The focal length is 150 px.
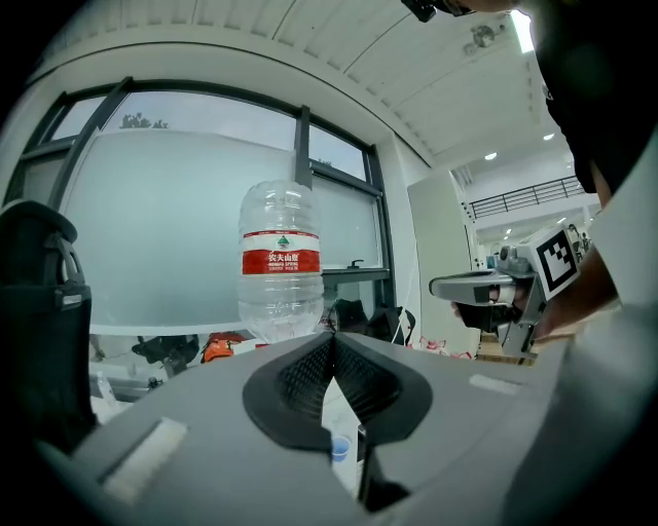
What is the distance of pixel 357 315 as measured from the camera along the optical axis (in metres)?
1.402

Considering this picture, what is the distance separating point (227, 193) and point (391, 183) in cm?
145.6

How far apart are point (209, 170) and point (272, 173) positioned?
1.325 ft

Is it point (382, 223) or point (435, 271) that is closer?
point (435, 271)

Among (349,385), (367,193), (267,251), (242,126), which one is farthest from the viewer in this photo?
(367,193)

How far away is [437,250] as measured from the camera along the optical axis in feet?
3.609

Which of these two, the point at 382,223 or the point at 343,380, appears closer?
the point at 343,380

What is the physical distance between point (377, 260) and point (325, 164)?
0.967 meters

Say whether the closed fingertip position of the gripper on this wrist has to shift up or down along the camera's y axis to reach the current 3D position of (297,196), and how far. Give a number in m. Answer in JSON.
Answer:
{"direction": "up", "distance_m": 0.219}

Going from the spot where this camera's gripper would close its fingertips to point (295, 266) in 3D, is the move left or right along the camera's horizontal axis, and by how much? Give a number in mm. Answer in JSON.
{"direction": "left", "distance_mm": 86}

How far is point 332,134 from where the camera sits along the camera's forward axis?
1337mm

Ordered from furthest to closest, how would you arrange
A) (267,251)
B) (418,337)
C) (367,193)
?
1. (367,193)
2. (418,337)
3. (267,251)

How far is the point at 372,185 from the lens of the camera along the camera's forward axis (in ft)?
4.746

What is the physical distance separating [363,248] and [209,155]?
1.328m

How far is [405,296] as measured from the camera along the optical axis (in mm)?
1324

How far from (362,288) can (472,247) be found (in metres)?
1.005

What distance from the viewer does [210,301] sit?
0.676 meters

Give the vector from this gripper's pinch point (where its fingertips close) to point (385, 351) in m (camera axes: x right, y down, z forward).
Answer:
(0.023, -0.001, -0.030)

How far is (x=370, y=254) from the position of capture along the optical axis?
1.402 metres

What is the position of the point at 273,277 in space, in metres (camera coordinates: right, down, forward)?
(-0.122, 0.037, 0.324)

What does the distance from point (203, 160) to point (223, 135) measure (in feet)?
0.840

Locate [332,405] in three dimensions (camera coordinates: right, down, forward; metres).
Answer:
(0.005, 0.371, 0.313)

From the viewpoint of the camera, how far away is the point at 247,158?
0.832 metres

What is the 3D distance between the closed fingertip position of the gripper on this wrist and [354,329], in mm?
1376

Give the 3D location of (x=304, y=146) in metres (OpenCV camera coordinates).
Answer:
(-0.195, -0.872, 1.019)

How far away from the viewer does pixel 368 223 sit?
4.712 ft

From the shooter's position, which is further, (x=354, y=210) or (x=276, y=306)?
(x=354, y=210)
